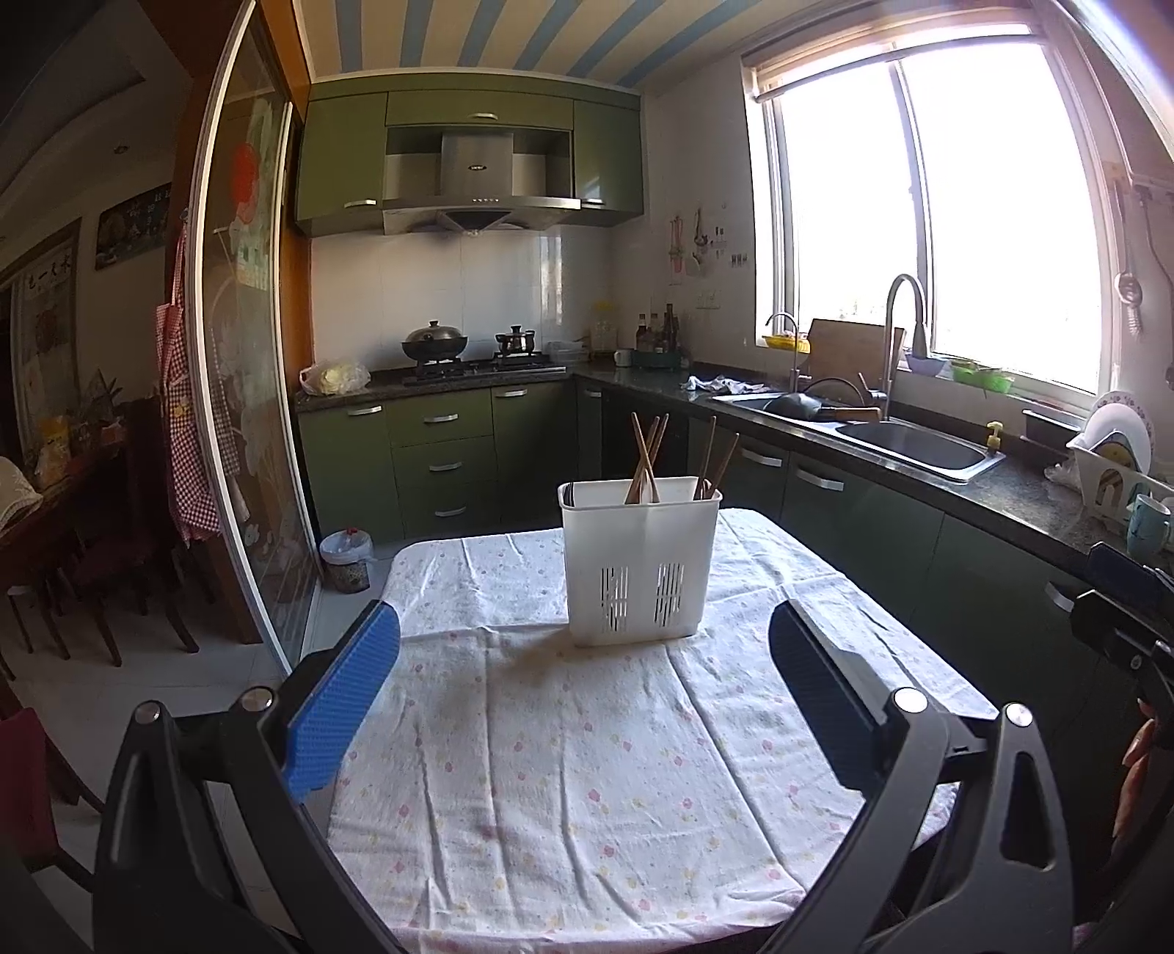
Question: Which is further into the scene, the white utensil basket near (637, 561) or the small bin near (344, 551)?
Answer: The small bin

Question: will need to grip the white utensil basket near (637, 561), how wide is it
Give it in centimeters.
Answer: 13.6cm

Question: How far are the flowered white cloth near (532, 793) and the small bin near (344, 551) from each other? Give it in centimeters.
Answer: 172.9cm

